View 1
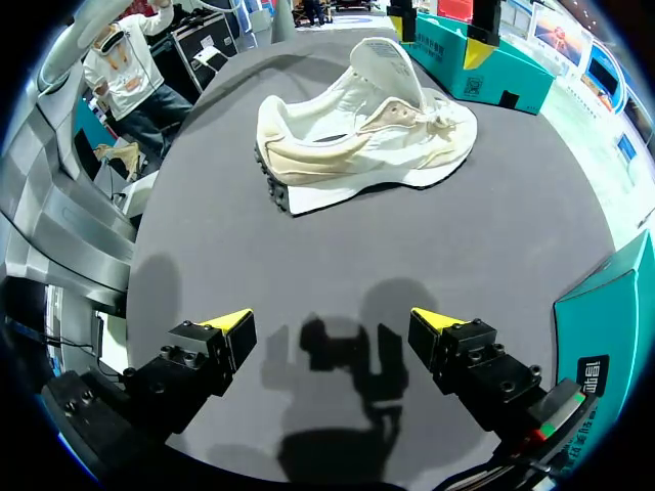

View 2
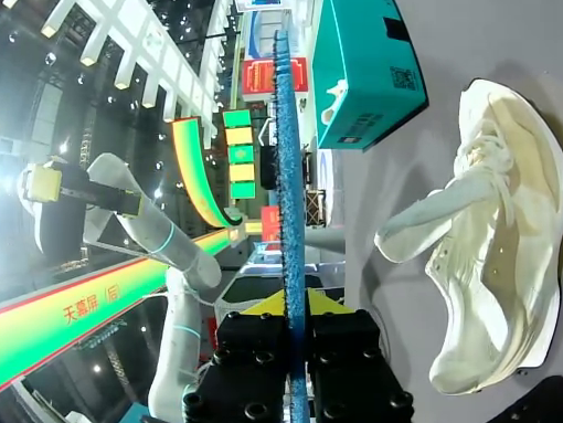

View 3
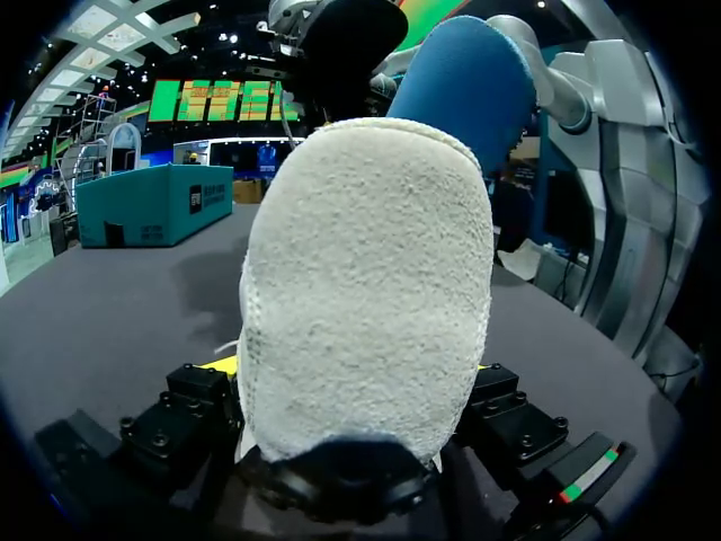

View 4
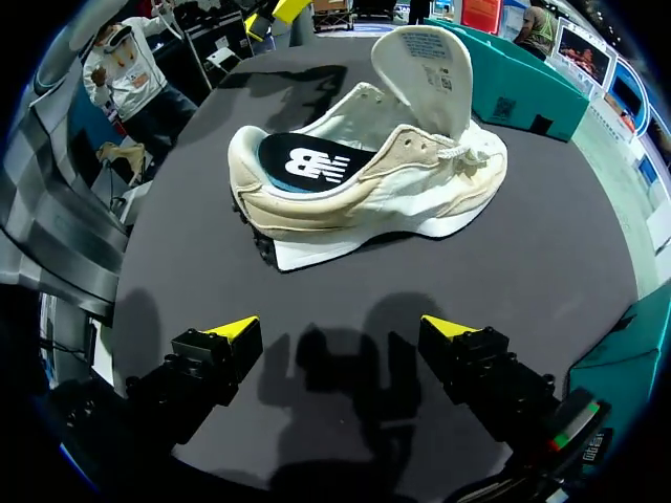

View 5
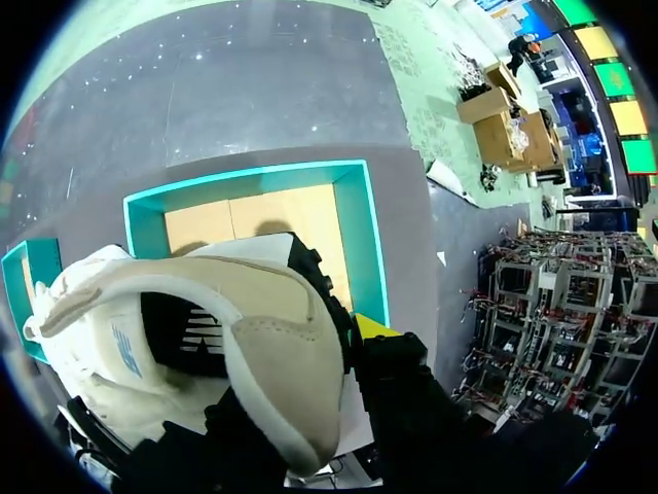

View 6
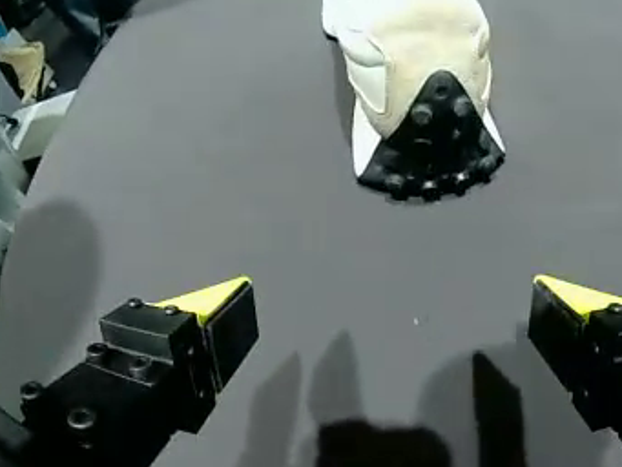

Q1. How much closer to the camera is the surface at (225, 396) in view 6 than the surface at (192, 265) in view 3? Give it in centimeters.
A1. 7.4 cm

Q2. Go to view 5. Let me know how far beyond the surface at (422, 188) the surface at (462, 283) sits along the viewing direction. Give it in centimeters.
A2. 119.2 cm

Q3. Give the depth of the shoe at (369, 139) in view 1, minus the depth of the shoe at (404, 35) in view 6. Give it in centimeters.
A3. 2.4 cm

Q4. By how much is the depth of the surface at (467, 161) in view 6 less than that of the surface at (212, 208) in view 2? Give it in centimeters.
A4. 727.5 cm

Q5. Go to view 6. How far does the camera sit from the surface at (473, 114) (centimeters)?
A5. 16.6 cm

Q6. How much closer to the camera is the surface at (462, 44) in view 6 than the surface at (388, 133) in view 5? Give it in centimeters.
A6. 126.3 cm

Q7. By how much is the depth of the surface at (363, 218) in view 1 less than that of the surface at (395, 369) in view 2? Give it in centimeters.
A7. 16.4 cm

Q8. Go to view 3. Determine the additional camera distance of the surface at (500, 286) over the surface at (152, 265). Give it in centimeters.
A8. 6.1 cm

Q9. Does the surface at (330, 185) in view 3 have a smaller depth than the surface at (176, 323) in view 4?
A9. Yes

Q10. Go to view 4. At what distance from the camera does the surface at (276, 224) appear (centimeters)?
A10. 15.8 cm

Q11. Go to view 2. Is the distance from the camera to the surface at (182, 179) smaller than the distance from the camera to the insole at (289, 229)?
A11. No

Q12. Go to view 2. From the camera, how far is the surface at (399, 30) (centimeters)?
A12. 29.0 cm

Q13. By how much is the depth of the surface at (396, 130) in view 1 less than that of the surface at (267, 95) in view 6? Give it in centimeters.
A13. 12.4 cm

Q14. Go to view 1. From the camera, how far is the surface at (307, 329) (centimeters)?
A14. 19.3 cm

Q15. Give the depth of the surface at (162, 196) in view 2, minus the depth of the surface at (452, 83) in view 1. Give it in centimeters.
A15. 634.8 cm

